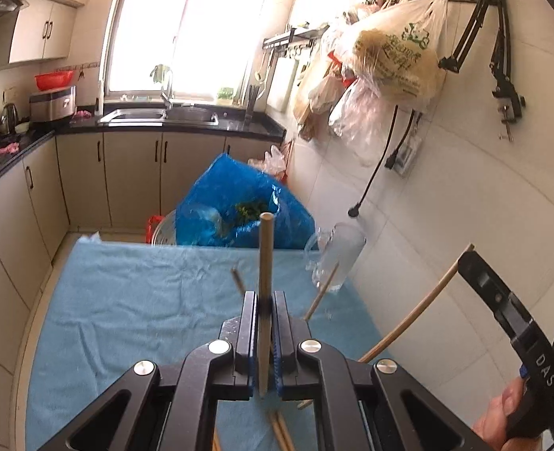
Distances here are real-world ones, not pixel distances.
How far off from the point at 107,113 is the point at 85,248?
133.1 cm

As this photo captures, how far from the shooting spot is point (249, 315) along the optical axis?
0.096 m

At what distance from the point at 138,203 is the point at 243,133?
2.611 feet

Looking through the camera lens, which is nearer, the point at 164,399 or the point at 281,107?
the point at 164,399

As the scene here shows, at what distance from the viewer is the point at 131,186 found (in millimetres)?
1297

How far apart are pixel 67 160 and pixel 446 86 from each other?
5.869 ft

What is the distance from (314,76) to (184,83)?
47.06 inches

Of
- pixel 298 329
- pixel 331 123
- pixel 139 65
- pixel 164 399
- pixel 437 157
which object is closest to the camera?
pixel 164 399

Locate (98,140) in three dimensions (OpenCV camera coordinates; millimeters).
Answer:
(-1007, -503, 1058)

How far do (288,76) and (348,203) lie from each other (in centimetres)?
94.8

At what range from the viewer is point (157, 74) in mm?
1238

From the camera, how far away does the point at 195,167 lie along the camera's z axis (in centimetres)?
135.6

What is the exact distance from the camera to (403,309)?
55.3 centimetres

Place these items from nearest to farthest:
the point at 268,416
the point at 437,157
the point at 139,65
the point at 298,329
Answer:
1. the point at 298,329
2. the point at 268,416
3. the point at 437,157
4. the point at 139,65

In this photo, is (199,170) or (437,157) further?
(199,170)

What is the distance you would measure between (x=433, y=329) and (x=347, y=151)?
2.094ft

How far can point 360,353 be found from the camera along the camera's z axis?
43.6cm

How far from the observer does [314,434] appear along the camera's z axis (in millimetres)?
278

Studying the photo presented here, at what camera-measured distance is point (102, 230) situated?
1.397m

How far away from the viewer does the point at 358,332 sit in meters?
0.481

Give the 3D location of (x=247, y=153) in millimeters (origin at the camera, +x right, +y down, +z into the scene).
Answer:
(-171, -428, 1398)

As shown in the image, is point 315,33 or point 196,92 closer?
point 315,33

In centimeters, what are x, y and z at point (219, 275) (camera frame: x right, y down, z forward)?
(-12.5, 10.9, 51.7)
